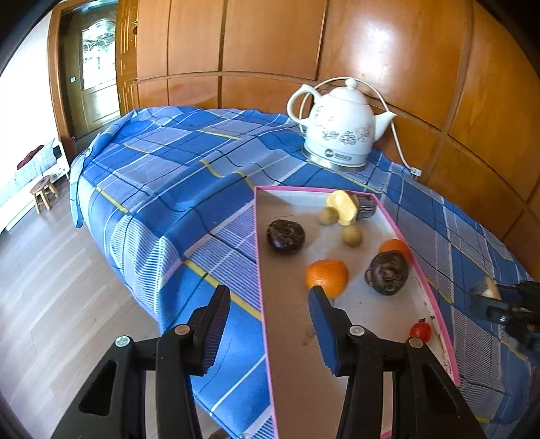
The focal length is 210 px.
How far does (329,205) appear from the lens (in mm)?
276

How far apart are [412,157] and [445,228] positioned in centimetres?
24.1

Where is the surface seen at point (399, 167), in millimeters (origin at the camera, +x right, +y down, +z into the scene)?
(371, -192, 478)

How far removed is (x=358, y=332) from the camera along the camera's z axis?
0.073 m

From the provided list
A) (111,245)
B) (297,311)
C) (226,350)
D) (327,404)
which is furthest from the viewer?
(111,245)

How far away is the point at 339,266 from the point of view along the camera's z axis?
0.183 m

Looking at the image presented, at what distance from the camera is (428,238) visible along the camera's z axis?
0.286m

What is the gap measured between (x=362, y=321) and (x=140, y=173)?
43.8 centimetres

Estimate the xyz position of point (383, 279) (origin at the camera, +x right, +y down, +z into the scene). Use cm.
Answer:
(11.9, 4.5, 18.7)

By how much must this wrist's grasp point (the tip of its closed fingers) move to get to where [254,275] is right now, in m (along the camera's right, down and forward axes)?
(-0.014, 0.007, 0.082)

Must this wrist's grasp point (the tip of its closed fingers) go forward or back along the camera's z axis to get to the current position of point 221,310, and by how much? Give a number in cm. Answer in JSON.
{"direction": "back", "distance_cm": 3.3}

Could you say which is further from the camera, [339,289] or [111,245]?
[111,245]

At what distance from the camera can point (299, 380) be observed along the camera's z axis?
14.1 centimetres

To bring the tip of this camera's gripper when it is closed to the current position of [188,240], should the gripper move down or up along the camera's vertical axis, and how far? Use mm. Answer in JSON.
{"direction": "up", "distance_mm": 28}

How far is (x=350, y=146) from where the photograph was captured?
1.173 ft

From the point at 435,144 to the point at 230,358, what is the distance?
63.9cm

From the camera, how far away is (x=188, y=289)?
19.8 cm

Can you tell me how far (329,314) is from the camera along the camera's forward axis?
8.7 cm

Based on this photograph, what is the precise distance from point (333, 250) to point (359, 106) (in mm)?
298

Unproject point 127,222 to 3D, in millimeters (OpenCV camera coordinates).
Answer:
(-195, -18, 240)

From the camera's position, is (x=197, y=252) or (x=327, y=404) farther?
(x=197, y=252)

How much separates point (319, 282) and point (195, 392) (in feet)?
0.518

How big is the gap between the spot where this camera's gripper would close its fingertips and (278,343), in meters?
0.069

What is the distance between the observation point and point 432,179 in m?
0.438

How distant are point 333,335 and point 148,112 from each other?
86.4 centimetres

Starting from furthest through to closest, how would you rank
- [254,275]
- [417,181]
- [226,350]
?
[417,181]
[254,275]
[226,350]

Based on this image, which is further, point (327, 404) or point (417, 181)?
point (417, 181)
